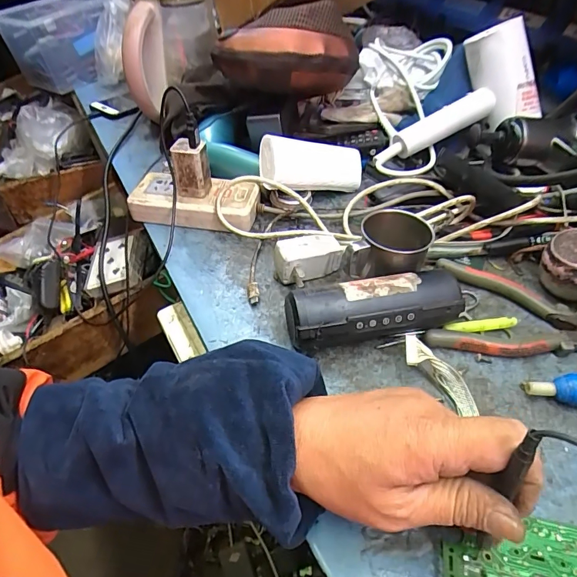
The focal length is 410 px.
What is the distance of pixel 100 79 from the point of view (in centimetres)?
82.1

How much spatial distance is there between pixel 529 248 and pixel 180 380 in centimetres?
38.9

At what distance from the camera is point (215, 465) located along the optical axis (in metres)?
0.23

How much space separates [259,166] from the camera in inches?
19.58

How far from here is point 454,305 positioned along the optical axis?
350 mm

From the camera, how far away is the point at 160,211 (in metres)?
0.48

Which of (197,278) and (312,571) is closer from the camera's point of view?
(197,278)

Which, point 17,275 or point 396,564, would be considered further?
point 17,275

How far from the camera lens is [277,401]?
235mm

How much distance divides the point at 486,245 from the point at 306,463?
334 mm

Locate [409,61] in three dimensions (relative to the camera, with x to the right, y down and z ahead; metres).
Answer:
(0.187, -0.351, 0.628)

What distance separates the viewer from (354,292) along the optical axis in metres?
0.34

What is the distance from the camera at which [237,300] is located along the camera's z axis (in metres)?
0.41

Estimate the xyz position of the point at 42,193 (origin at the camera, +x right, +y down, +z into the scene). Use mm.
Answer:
(-482, -185, 795)

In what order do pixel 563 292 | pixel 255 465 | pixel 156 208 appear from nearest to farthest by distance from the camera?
pixel 255 465 → pixel 563 292 → pixel 156 208

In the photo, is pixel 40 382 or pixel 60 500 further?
pixel 40 382

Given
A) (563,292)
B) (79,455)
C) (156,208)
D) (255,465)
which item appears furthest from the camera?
(156,208)

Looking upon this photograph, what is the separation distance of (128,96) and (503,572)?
3.005 feet

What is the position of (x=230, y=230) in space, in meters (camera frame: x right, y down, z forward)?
(-0.068, -0.068, 0.475)

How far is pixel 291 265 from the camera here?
402mm

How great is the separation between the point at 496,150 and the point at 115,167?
20.60 inches

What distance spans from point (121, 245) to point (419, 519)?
0.52 meters

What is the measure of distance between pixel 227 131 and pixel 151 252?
21.2 centimetres
